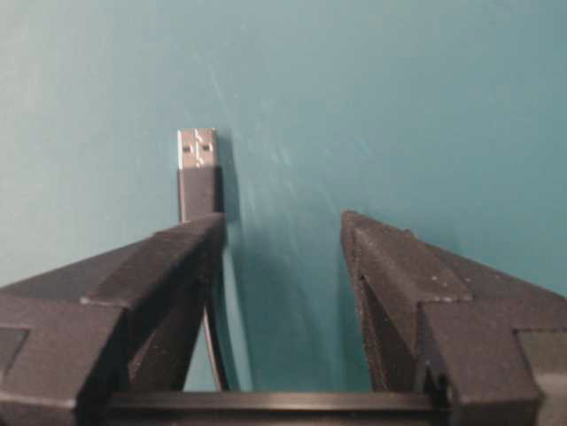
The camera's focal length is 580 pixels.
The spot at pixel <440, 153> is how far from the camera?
165 mm.
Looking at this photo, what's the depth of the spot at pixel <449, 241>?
159 mm.
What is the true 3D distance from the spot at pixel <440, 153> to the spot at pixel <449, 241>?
26 mm.
